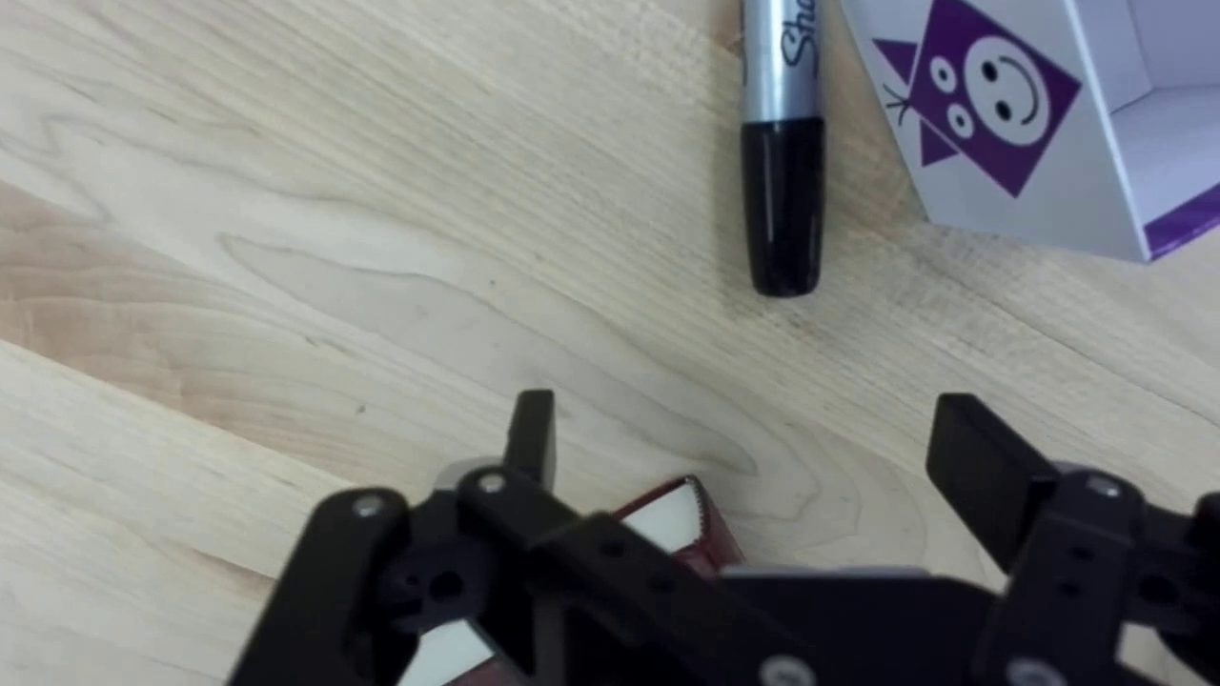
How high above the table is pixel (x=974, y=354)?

about 0 millimetres

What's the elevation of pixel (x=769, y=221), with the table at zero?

about 16 millimetres

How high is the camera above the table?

about 208 millimetres

